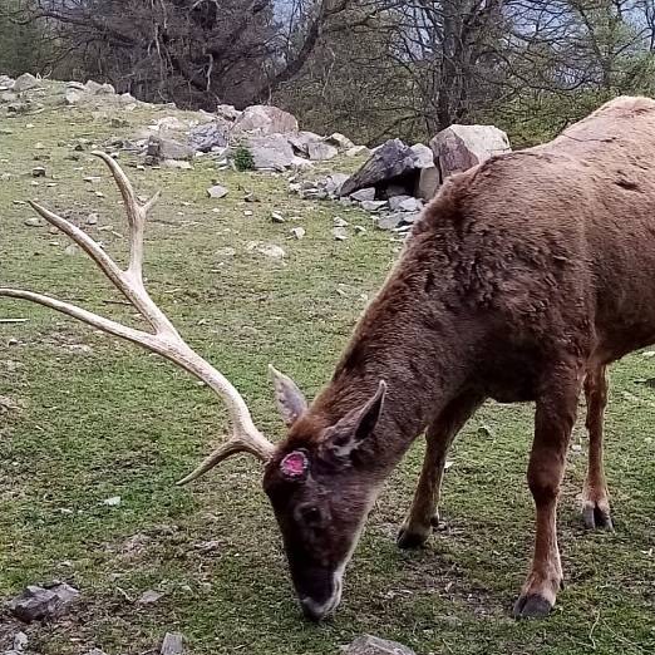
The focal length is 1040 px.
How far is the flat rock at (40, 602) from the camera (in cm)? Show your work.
Opposite edges: (9, 607), (79, 594)
True size ≈ 27.9 cm
Size in pixels = √((79 - 9)² + (607 - 594)²) = 71 px
Distance = focal length · true size / size in pixels = 1040 · 27.9 / 71 = 408.7 cm
